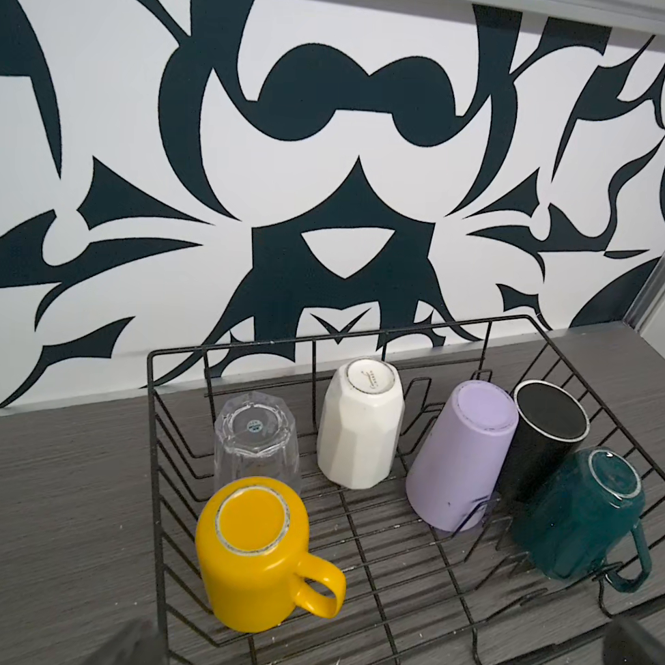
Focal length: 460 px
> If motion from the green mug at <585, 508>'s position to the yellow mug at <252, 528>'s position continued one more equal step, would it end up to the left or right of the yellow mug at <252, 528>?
Left.
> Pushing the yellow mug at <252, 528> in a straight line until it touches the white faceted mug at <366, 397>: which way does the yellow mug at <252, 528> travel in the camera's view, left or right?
Right.
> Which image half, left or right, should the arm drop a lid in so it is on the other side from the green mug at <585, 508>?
Left.
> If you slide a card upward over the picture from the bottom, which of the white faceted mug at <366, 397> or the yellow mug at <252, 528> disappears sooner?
The yellow mug.
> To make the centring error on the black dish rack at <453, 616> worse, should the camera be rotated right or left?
Left.
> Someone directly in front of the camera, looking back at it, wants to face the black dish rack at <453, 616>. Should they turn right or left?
Left.
